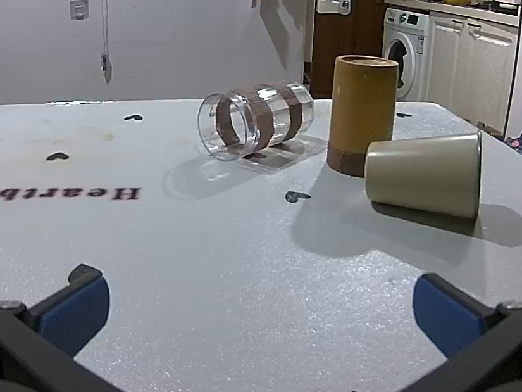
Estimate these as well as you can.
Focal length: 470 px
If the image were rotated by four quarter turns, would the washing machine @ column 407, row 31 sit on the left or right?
Right.
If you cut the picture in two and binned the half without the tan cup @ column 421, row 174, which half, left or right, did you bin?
Left.
